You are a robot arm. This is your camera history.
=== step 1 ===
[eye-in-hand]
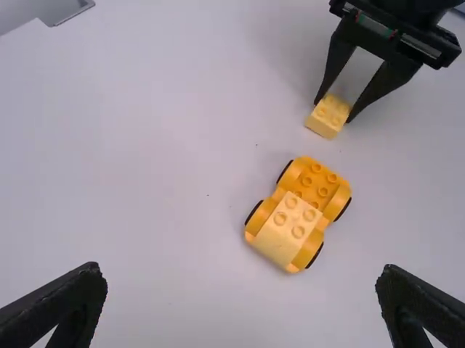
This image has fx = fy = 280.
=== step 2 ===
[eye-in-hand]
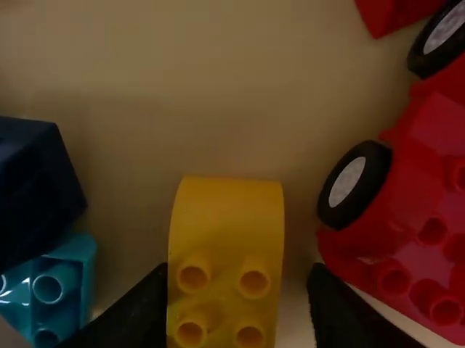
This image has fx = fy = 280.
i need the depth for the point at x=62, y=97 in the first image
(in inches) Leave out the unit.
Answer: 11.8
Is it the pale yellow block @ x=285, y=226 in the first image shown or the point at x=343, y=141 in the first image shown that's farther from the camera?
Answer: point at x=343, y=141 in the first image shown
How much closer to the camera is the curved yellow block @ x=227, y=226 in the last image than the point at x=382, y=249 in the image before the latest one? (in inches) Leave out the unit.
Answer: 6.7
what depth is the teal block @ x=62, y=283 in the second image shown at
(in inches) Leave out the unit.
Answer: 3.2
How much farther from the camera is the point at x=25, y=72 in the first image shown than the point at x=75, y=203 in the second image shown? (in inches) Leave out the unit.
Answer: 8.7
